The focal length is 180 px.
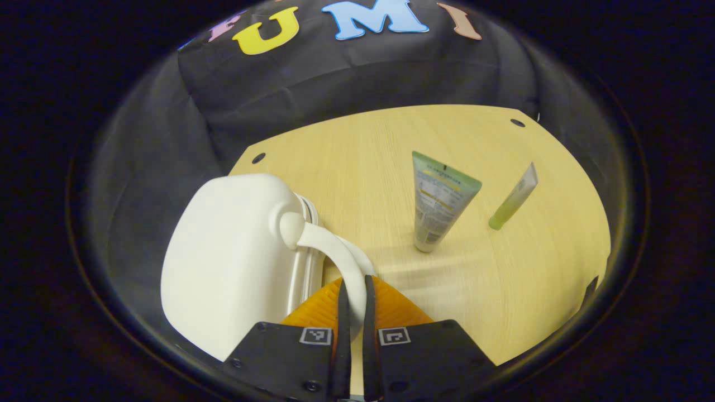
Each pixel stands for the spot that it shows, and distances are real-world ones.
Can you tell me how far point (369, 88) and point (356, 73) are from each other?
110 millimetres

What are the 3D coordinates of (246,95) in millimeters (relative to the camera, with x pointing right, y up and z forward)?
(-637, 703, 684)

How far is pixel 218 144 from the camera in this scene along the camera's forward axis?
0.956 m

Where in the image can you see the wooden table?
(363, 167)

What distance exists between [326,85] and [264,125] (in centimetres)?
46.0

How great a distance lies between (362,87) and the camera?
2.192 ft

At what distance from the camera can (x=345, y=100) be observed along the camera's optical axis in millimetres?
732

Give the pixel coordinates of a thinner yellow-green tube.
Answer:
[514, 198]

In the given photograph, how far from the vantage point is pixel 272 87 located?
662 mm

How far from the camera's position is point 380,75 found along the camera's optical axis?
0.607 meters

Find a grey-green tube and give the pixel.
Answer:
(438, 204)

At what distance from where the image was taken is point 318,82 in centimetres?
65.5

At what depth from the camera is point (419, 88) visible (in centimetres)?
62.8

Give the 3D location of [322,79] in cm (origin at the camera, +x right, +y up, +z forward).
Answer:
(-16.6, 67.5, 63.8)

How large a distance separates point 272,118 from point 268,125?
0.064 m

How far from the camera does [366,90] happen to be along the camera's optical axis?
2.240 ft

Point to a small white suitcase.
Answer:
(229, 268)

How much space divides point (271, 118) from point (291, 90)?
232 mm
